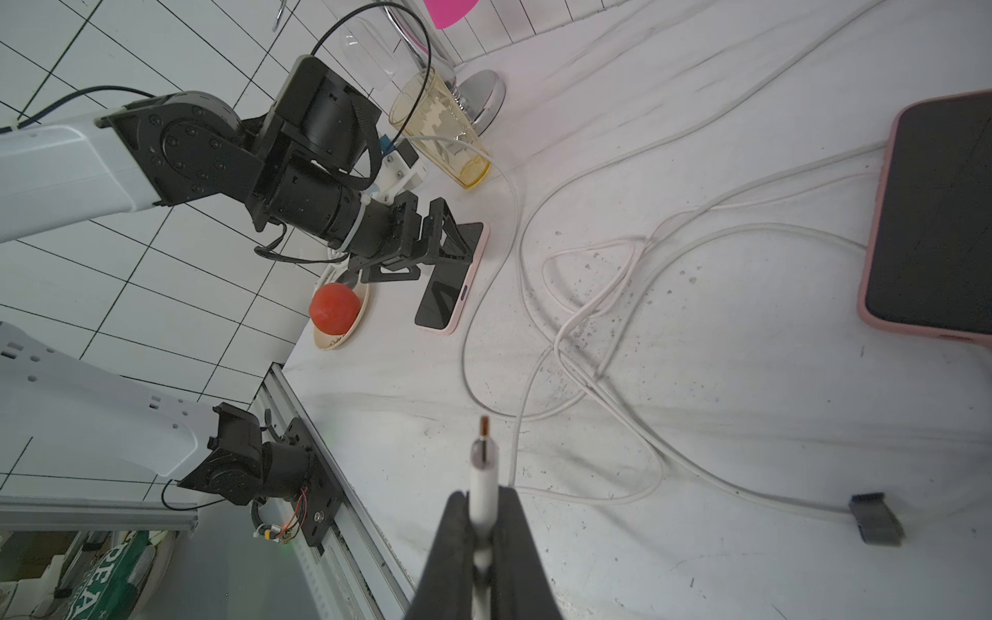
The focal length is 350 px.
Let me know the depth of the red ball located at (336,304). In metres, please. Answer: 0.556
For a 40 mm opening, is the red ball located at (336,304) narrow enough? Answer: no
